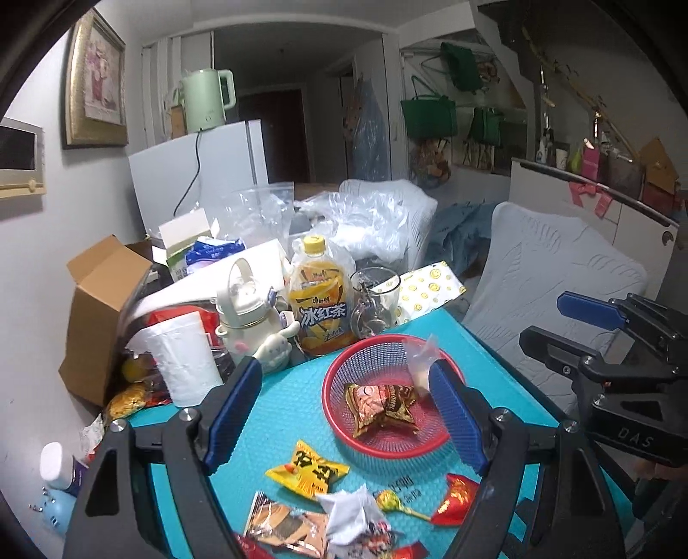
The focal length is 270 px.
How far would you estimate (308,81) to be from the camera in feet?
9.20

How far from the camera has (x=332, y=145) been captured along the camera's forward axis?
117.12 inches

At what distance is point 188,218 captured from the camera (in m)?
0.55

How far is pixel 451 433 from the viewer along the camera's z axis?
8.4 centimetres

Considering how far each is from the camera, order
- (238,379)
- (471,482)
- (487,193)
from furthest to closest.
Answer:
(487,193) → (471,482) → (238,379)

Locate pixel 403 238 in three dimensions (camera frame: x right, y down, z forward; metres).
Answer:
(0.151, -0.130, 0.634)

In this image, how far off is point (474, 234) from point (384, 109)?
118.2cm

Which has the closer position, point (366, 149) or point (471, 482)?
point (471, 482)

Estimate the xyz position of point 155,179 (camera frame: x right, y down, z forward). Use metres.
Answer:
(-0.653, -0.391, 0.689)

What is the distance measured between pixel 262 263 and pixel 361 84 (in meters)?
2.26

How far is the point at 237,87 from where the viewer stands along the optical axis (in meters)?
2.53

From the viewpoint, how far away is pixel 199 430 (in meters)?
0.07

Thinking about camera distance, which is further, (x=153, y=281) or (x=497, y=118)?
(x=497, y=118)

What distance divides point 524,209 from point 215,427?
0.73 meters

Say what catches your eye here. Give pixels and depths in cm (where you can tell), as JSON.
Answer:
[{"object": "glass mug", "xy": [372, 301]}, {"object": "cream character flask", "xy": [250, 318], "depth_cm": 34.0}, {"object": "red candy", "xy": [458, 499], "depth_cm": 19.2}, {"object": "yellow packet", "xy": [308, 471], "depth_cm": 24.1}, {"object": "clear plastic pouch", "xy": [422, 366]}, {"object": "orange-and-brown wrapper", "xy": [280, 523]}]

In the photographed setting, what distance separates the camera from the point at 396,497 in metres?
0.22

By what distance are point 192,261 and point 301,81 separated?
3.74 meters

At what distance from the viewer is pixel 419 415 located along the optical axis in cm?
32.2
